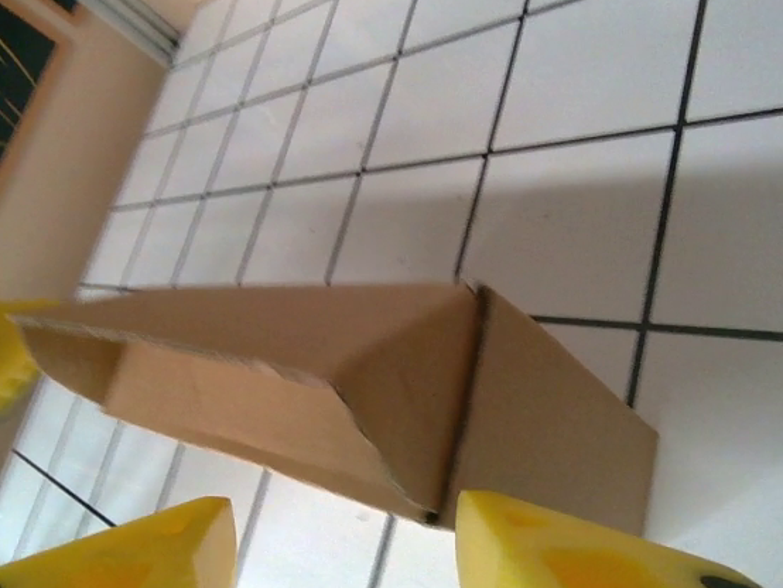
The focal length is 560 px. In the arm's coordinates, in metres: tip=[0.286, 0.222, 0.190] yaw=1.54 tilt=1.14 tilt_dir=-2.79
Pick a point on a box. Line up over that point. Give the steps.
Box: at (395, 397)
Where the gripper would land: (435, 545)
Gap right in the picture ≈ 0.009 m (as if seen from straight overhead; perspective puts the point's pixel left of the landing spot)
Gap up in the picture ≈ 0.021 m
Picture right, in the arm's axes = (cos(yaw), sin(yaw)) = (cos(1.54), sin(1.54)) = (0.031, 1.000)
Picture up, in the arm's axes = (-sin(yaw), cos(yaw)) = (-1.000, 0.031)
Move = gap right · picture right + gap up · picture up = 0.009 · (0.031, 1.000) + 0.021 · (-1.000, 0.031) = (-0.021, 0.010) m
Goal = tip + move = (0.286, 0.222) + (-0.021, 0.010) = (0.265, 0.232) m
Distance to move = √((-0.021)² + 0.010²) = 0.023 m
Lined up before the move (within 0.02 m)? 0.023 ≥ 0.02, so no
